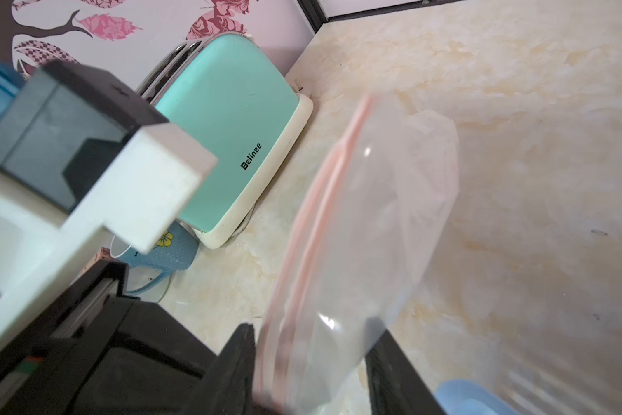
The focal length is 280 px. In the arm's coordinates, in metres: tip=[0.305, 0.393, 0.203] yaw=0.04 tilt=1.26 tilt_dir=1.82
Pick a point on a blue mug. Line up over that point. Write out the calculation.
Blue mug: at (172, 255)
Going straight down, the gripper lands at: (439, 399)
Error right in the image ≈ -0.328 m
Error up in the image ≈ 0.174 m
Image right, in the arm's axes = (cos(yaw), sin(yaw)) = (cos(0.04), sin(0.04)) = (0.999, 0.040)
Image up, in the arm's axes = (-sin(yaw), cos(yaw)) = (-0.040, 0.999)
Move = error right × image right + error up × image up = -0.328 × (0.999, 0.040) + 0.174 × (-0.040, 0.999) = (-0.335, 0.161) m
Goal = tip + move = (0.305, 0.393) + (-0.335, 0.161) = (-0.030, 0.554) m
Length of the move = √((-0.335)² + 0.161²) = 0.372 m
Lined up before the move (within 0.02 m)? 0.372 ≥ 0.02, so no
